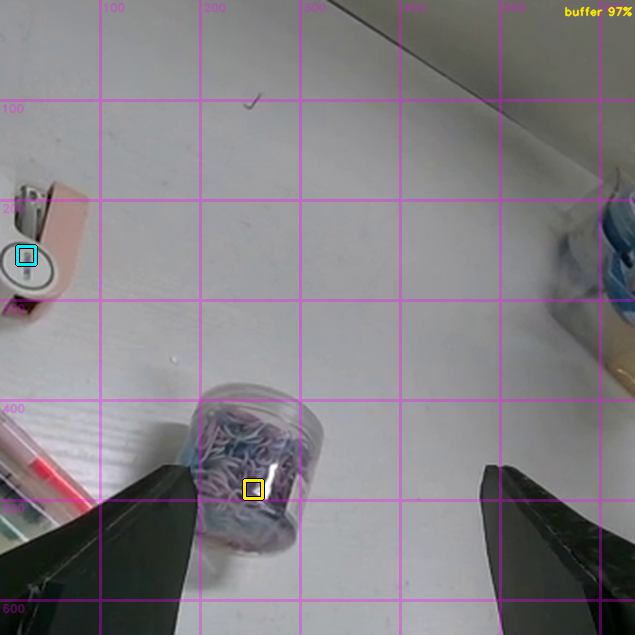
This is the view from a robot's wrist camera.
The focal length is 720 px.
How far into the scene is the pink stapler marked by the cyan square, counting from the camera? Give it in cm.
Roughly 27.9 cm
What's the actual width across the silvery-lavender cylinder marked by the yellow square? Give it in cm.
Roughly 5.4 cm
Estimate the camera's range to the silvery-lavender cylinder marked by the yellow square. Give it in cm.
Roughly 28.4 cm
